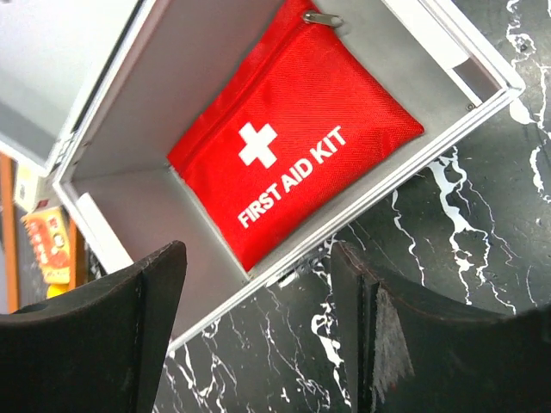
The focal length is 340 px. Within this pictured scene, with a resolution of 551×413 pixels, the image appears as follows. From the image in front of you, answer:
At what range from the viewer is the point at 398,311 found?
0.242ft

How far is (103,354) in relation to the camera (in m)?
0.073

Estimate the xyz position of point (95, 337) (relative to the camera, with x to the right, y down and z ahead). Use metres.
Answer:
(-0.037, 0.026, 0.069)

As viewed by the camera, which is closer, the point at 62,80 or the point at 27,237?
the point at 62,80

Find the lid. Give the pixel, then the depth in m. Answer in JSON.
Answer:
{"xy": [52, 52], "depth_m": 0.224}

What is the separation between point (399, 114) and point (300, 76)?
0.071 m

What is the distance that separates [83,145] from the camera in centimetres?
23.6

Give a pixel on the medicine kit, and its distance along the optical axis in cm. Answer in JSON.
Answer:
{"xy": [288, 142], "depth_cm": 24.3}

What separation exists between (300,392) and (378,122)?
0.887 feet

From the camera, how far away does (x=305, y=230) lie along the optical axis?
0.902ft

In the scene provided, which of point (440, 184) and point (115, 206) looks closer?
point (440, 184)

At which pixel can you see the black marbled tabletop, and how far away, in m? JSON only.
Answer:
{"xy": [482, 216], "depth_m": 0.228}

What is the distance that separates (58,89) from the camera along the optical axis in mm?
235

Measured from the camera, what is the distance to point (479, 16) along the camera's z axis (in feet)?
0.677

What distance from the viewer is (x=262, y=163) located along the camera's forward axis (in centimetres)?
25.8

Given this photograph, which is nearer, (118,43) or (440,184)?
(118,43)

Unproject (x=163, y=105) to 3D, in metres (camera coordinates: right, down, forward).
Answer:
(-0.085, -0.079, 0.254)

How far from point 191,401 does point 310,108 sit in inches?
15.25

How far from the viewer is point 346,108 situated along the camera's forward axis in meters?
0.222

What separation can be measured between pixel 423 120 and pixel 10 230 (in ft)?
1.947
